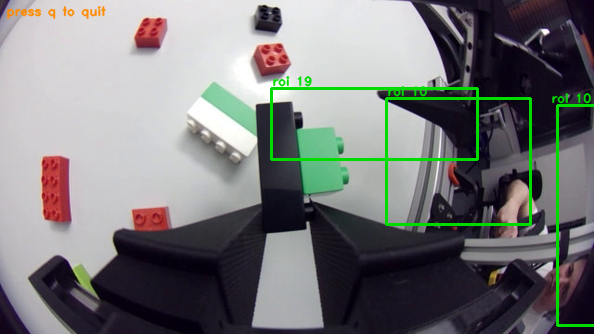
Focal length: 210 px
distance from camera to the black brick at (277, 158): 0.110 metres
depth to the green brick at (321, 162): 0.109 metres
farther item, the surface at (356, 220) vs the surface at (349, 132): the surface at (349, 132)
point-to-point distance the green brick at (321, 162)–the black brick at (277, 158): 0.023 metres
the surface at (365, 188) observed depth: 0.249 metres
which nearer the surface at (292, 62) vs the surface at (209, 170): the surface at (209, 170)
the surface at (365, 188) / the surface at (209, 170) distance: 0.184 metres
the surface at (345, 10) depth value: 0.322 metres
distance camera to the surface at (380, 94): 0.142 metres
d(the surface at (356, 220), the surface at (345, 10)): 0.391 metres
